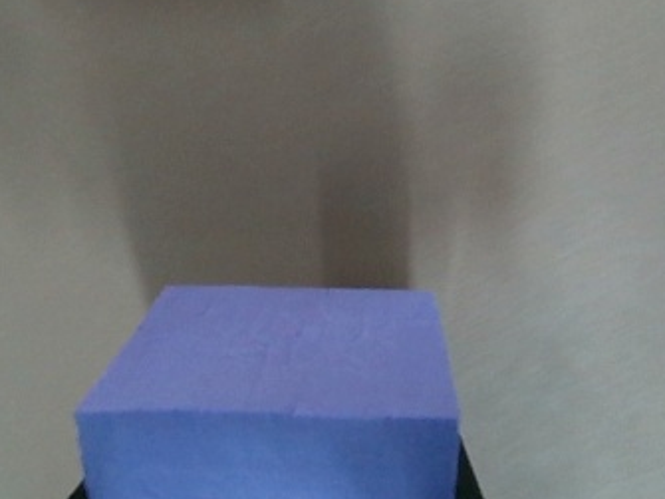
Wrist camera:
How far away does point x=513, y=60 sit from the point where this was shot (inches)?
7.0 inches, roughly.
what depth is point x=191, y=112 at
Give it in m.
Around 0.190 metres.
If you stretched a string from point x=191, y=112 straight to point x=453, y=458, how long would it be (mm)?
Somewhere around 112 millimetres.
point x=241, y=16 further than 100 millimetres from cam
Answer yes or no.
Yes.
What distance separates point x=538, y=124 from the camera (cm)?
The depth is 18.0 centimetres.
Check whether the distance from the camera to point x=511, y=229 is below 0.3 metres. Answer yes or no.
Yes.
